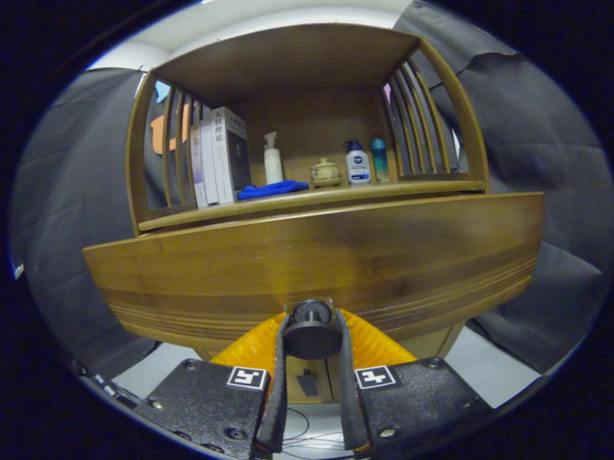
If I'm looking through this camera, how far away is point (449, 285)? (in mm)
around 133 mm

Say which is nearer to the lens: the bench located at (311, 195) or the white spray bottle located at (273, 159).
the bench

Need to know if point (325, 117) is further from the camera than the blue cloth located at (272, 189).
yes

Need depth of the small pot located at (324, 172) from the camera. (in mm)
around 481 mm

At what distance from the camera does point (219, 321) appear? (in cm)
around 14.7 cm

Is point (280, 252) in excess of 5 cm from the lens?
yes

